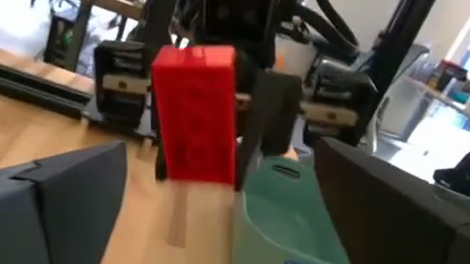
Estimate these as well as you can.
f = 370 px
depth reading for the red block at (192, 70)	15 cm
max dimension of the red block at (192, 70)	6 cm
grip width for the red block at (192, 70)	3 cm
